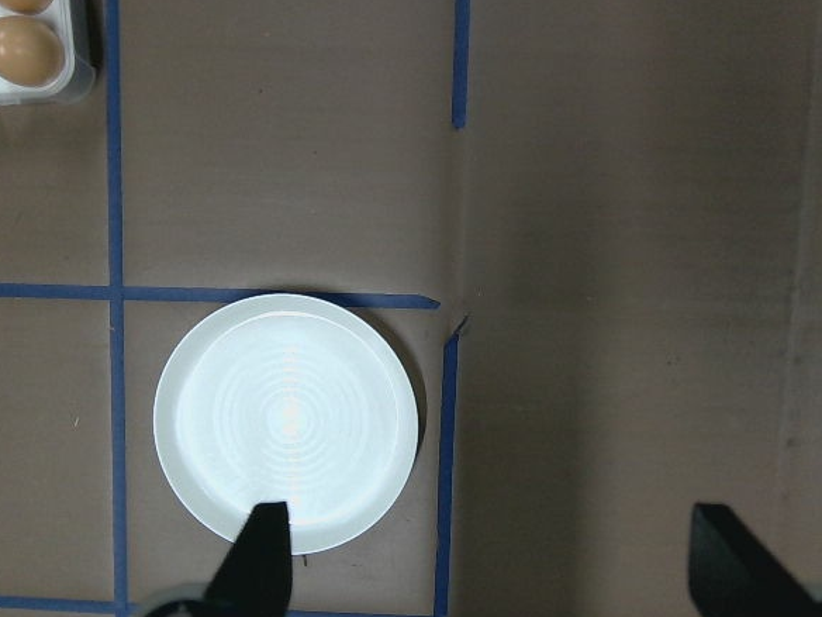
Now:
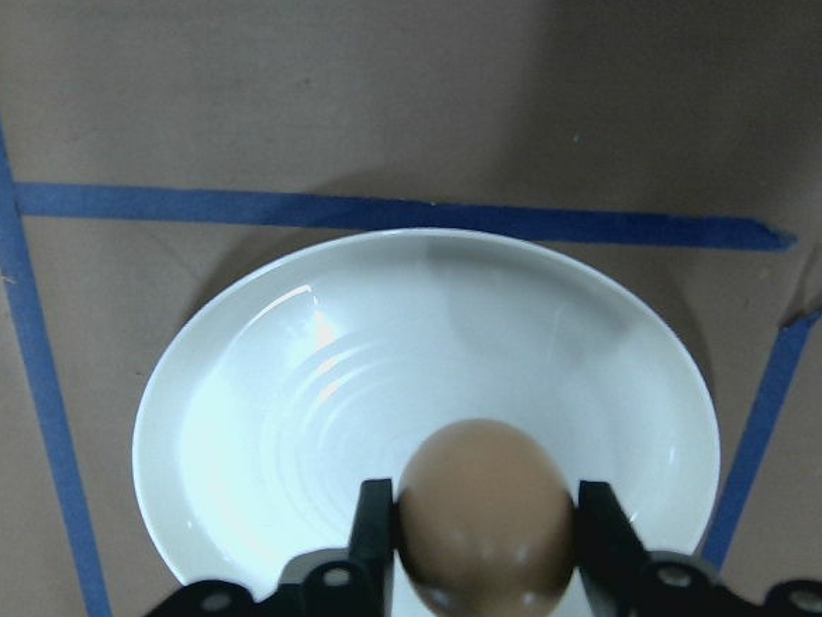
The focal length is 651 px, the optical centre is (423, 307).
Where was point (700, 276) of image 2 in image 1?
[403, 321]
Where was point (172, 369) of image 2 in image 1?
[176, 361]
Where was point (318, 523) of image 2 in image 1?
[238, 456]
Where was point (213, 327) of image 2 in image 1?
[195, 341]
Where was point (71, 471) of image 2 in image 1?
[120, 430]
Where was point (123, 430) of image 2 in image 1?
[149, 405]
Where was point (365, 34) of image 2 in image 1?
[261, 228]
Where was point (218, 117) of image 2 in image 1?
[206, 259]
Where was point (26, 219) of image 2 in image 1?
[125, 301]
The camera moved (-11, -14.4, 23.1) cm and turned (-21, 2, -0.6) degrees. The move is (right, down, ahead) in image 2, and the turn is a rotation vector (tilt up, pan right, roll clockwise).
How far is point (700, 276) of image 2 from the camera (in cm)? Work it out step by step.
Match in image 1: (403, 321)
Lens distortion: small
Corrected for the turn = (403, 321) rotated by (21, -2, 0.6) degrees = (379, 72)
Parallax in x = 379 - 700 = -321 px
Pixels from centre = 379 - 423 = -44 px
Depth = (focal length · move right - pixels from centre · move ahead) / parallax = (651 · (-11) - (-44) · 23.1) / (-321) = (-7161 - (-1016.4)) / (-321) = -6144.6 / (-321) = 19.1 cm
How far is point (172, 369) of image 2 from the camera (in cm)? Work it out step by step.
Match in image 1: (176, 361)
Lens distortion: small
Corrected for the turn = (176, 361) rotated by (21, -2, 0.6) degrees = (140, 113)
Parallax in y = 113 - 369 = -256 px
Pixels from centre = 113 - 307 = -194 px
Depth = (focal length · move down - pixels from centre · move ahead) / parallax = (651 · (-14.4) - (-194) · 23.1) / (-256) = (-9374.4 - (-4481.4)) / (-256) = -4893 / (-256) = 19.1 cm
